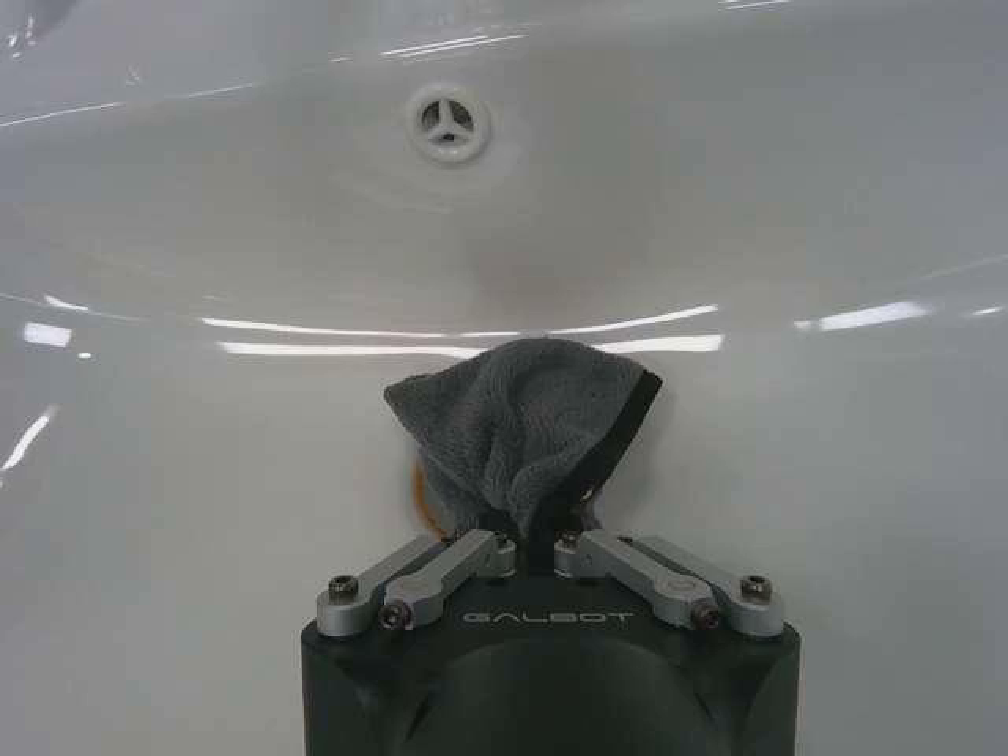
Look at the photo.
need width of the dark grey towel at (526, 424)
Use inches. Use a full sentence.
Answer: The real width of the dark grey towel at (526, 424) is roughly 2.2 in.
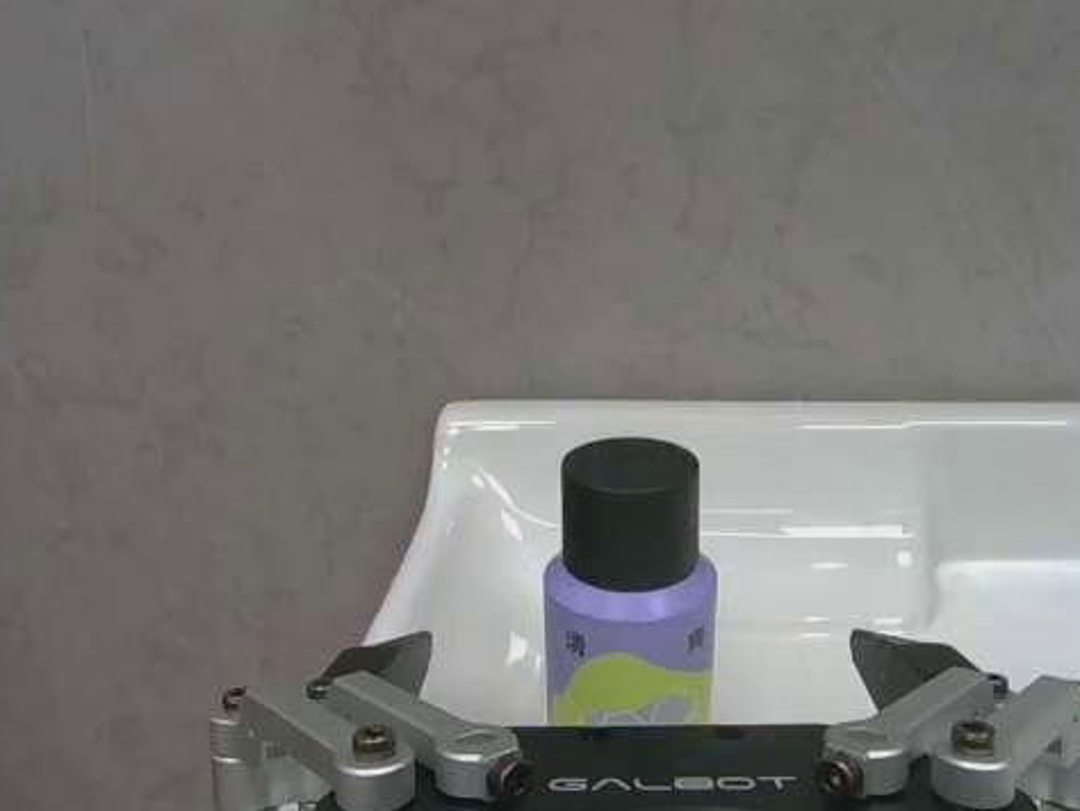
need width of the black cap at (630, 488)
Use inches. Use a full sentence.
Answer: The real width of the black cap at (630, 488) is roughly 1.2 in.
